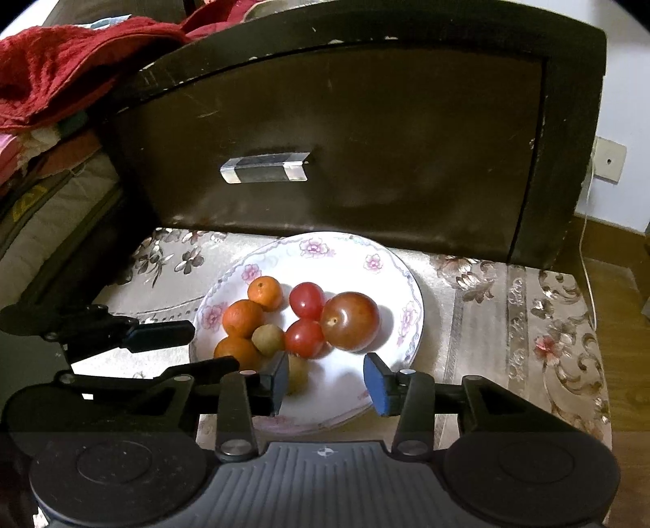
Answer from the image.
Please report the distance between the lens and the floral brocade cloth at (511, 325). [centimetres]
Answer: That's 20.7 centimetres.
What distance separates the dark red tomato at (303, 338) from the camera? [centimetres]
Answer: About 20.9 centimetres.
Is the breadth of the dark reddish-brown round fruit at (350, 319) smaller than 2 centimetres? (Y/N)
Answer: N
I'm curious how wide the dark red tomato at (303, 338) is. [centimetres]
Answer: 2.8 centimetres wide.
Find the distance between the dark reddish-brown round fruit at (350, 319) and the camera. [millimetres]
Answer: Around 196 millimetres.
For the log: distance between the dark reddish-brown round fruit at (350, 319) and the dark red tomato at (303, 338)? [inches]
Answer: They're about 1.5 inches apart.
